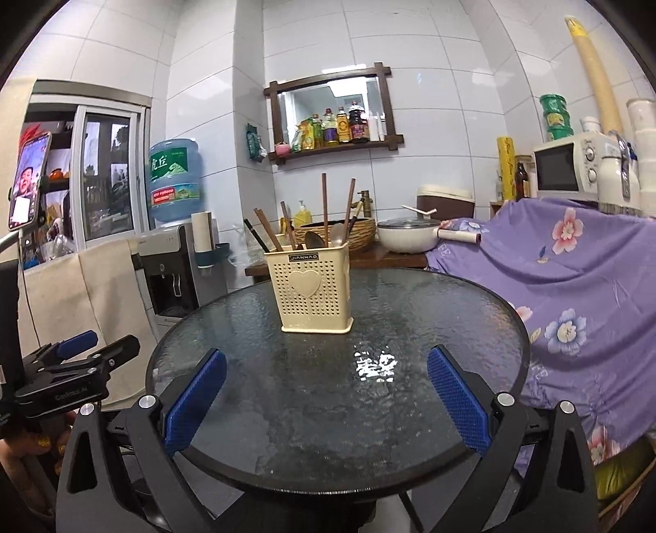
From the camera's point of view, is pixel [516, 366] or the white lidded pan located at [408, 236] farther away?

the white lidded pan located at [408, 236]

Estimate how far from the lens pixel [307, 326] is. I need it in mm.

~460 mm

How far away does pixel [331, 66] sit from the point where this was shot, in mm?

~1149 mm

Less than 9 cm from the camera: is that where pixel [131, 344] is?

no

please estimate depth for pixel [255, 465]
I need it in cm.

~18.9 cm

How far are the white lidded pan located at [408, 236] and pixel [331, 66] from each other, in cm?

~119.2 cm

